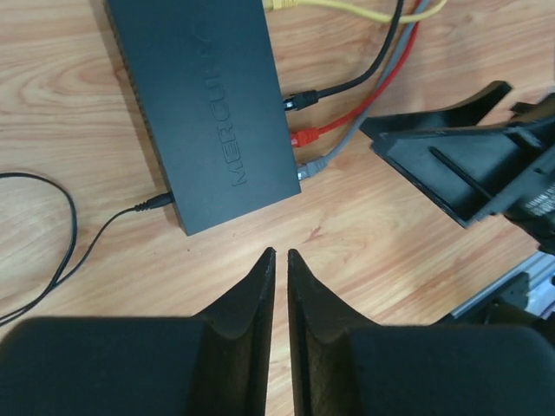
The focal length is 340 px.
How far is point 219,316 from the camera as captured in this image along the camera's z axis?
7.6 cm

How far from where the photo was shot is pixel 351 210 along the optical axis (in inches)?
13.61

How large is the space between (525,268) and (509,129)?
47.5 centimetres

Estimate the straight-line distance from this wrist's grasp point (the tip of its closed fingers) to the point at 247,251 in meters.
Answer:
0.154

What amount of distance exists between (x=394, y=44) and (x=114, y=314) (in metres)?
0.343

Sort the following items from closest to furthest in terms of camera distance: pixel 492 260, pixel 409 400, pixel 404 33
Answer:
pixel 409 400 < pixel 404 33 < pixel 492 260

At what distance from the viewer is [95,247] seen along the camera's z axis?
0.240 meters

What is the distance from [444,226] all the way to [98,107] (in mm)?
394

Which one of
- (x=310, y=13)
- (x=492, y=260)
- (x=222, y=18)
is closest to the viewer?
(x=222, y=18)

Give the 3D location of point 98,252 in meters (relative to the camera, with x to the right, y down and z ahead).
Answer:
(-0.133, 0.030, 0.241)

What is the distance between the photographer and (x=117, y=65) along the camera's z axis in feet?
0.725

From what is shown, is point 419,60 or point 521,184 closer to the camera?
point 521,184

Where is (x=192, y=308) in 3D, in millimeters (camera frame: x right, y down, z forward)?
(-77, 83, 286)

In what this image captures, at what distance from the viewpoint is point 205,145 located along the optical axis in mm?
235

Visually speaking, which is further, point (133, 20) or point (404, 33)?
point (404, 33)

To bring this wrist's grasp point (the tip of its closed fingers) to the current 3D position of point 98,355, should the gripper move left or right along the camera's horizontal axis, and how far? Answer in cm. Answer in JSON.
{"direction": "left", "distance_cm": 1.6}

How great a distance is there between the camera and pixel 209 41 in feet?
0.724

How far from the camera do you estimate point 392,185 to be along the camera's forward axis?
36.6 centimetres

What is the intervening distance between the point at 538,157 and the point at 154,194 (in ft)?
0.821

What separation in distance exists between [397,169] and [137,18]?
0.183m

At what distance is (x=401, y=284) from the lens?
1.350ft

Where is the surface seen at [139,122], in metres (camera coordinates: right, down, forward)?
(-0.101, -0.061, 0.235)

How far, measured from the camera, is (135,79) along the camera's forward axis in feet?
0.673

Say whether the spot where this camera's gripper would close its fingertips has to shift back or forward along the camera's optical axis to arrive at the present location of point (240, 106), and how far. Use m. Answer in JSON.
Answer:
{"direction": "forward", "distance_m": 0.092}

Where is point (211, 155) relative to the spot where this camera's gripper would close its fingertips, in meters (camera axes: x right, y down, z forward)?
(-0.050, -0.059, 0.089)

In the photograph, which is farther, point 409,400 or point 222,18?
point 222,18

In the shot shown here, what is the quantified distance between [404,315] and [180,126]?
0.357 metres
